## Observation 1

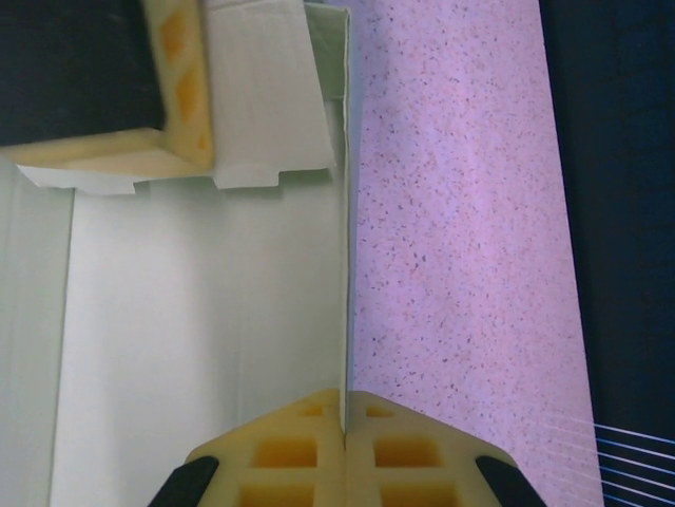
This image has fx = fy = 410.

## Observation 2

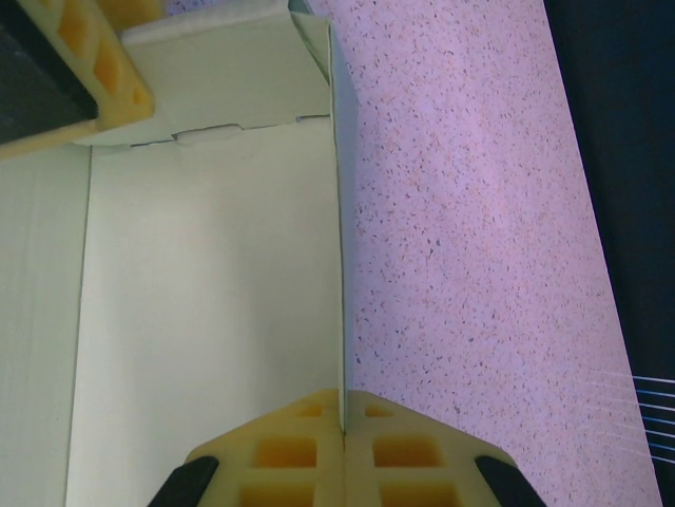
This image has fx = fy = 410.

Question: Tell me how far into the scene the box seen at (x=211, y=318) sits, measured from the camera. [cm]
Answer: 15.2 cm

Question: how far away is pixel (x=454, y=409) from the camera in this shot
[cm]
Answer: 26.5 cm

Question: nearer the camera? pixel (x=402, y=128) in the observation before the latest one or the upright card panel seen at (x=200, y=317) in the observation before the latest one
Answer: the upright card panel seen at (x=200, y=317) in the observation before the latest one

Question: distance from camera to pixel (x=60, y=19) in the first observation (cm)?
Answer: 5.6 cm

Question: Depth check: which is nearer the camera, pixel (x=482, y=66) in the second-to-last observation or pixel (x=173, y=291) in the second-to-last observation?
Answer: pixel (x=173, y=291) in the second-to-last observation

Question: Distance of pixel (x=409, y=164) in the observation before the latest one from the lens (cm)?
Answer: 26.3 cm

